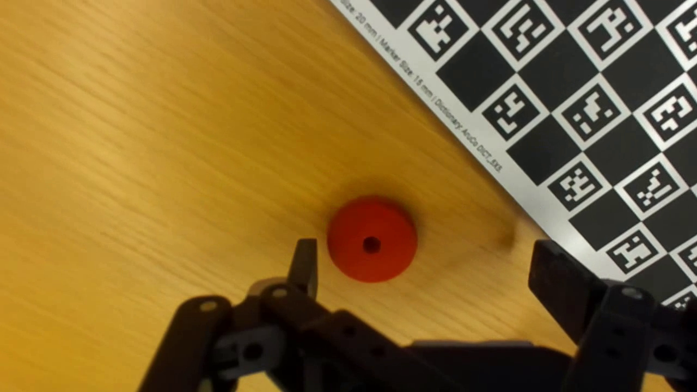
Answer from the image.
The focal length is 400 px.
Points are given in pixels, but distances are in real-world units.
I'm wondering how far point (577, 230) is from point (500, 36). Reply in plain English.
Point (500, 36) and point (577, 230) are 8.3cm apart.
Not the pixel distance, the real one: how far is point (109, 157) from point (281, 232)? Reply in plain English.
Between point (109, 157) and point (281, 232), the distance is 7.4cm.
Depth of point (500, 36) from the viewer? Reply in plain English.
Point (500, 36) appears at a camera distance of 13.5cm.
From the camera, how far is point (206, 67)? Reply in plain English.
Point (206, 67) lies at roughly 14.8cm from the camera.
